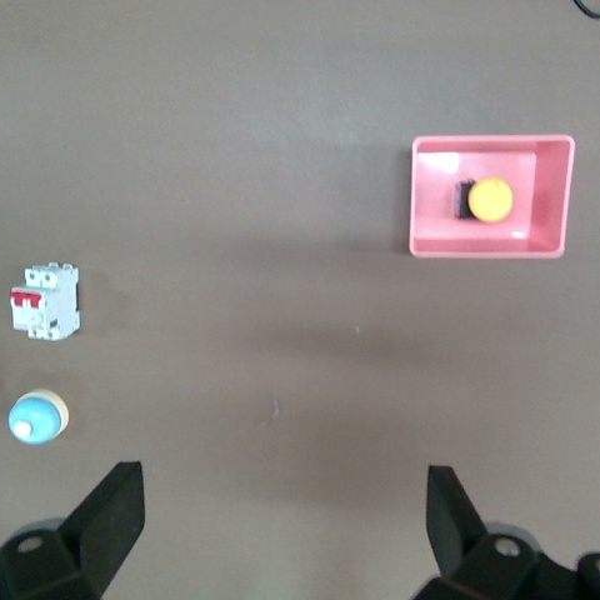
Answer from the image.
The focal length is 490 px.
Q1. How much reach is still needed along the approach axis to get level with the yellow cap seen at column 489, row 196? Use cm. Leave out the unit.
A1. 28.5

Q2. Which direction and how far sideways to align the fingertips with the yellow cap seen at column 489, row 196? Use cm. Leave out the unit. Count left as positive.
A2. -16.4

